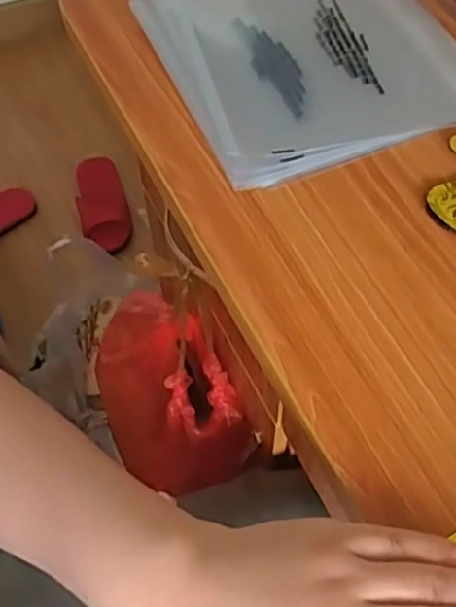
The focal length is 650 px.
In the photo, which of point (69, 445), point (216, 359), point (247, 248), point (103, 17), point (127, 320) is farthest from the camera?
point (127, 320)

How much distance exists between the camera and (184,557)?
291 millimetres

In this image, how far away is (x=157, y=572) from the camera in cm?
29.4

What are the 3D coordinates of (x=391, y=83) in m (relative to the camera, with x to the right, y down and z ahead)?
(0.117, -0.156, 0.458)

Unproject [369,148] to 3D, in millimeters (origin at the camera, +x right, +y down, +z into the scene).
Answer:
(96, -104, 433)

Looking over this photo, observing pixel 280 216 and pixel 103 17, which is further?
pixel 103 17

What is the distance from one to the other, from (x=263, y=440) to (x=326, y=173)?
281 mm

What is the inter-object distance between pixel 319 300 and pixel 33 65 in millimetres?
1365

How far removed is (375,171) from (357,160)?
1.5 centimetres

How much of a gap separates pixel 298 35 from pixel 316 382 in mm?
282

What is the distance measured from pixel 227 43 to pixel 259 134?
11.1 cm

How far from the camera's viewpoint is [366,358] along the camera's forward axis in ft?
1.150

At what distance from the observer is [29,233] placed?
142.5 cm

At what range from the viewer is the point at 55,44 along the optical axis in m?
1.547

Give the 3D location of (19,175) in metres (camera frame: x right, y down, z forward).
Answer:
(-0.472, -0.295, 1.567)

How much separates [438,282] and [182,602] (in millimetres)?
221

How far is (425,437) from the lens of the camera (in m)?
0.325

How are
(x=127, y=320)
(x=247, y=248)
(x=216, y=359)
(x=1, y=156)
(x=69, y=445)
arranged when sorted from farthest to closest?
1. (x=1, y=156)
2. (x=127, y=320)
3. (x=216, y=359)
4. (x=247, y=248)
5. (x=69, y=445)

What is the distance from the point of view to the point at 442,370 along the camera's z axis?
1.134ft

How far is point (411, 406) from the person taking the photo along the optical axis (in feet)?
1.099

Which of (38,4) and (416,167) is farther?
(38,4)

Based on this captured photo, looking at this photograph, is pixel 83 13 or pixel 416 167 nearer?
pixel 416 167

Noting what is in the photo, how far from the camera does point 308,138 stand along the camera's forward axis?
43.4 cm
